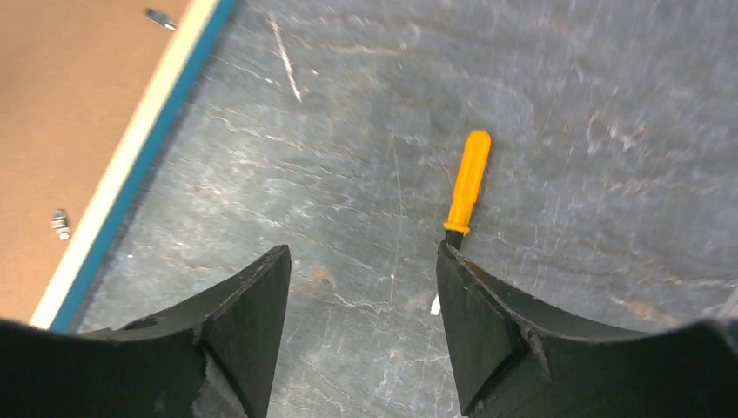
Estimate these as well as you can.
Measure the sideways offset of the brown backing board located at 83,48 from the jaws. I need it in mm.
211 mm left, roughly.

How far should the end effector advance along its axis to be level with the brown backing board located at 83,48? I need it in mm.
Looks like 189 mm.

